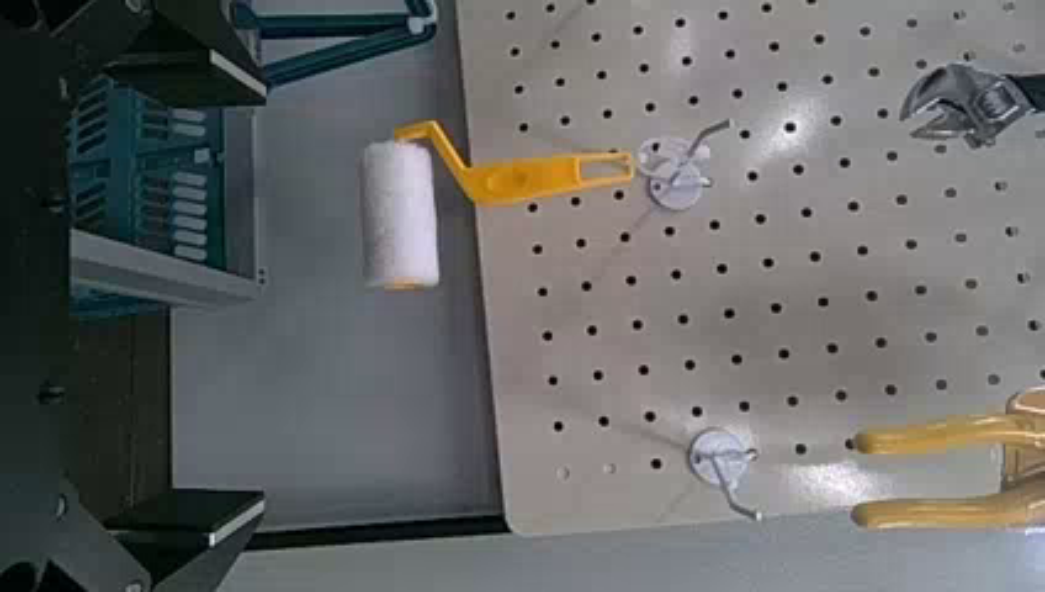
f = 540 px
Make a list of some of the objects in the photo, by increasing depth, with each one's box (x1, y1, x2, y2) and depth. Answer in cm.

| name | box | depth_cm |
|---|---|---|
| yellow-handled pliers | [853, 387, 1045, 530] | 23.4 |
| metal adjustable wrench | [900, 64, 1045, 148] | 24.8 |
| yellow paint roller | [360, 121, 633, 291] | 28.6 |
| teal plastic basket | [69, 76, 227, 318] | 30.9 |
| metal wall hook | [690, 429, 764, 520] | 32.3 |
| white pegboard | [458, 0, 1045, 535] | 33.1 |
| metal wall hook | [638, 118, 732, 210] | 34.7 |

